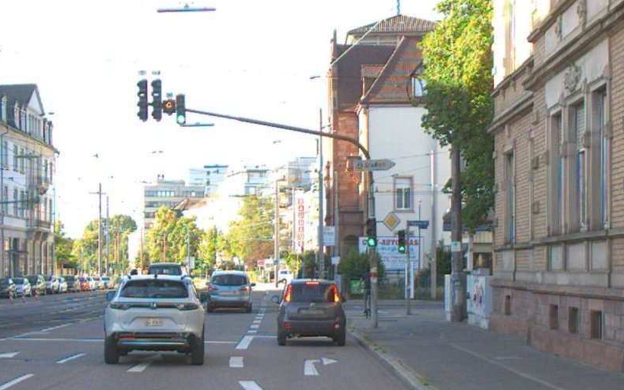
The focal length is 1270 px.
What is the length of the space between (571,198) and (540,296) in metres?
2.95

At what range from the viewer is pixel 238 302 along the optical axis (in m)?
50.2

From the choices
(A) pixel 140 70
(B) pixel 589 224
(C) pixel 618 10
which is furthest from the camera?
(A) pixel 140 70

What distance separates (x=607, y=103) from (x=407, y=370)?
5.42m

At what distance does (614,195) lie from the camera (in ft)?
64.6

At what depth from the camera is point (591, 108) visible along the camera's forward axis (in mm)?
21196

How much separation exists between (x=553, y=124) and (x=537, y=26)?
208cm

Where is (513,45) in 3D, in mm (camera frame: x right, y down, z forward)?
(5097, -3598, 32616)

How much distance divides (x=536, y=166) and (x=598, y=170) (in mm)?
4638

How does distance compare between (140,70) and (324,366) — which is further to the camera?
(140,70)

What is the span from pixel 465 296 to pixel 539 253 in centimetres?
1427

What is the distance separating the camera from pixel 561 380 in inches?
675

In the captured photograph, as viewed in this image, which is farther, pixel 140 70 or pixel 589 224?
pixel 140 70

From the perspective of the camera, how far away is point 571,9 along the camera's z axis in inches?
877

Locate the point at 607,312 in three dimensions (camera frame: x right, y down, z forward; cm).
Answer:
(460, 176, 1981)

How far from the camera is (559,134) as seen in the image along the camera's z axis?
24354mm

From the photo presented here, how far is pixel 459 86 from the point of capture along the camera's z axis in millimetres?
36145

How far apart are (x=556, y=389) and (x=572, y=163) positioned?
749cm

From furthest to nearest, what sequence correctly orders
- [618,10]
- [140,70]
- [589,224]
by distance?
[140,70]
[589,224]
[618,10]

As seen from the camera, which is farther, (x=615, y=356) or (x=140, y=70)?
(x=140, y=70)

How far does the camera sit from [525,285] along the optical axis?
96.7 feet

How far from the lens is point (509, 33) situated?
32640 millimetres

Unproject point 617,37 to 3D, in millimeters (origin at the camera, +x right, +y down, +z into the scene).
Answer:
(4605, -2246, 19465)
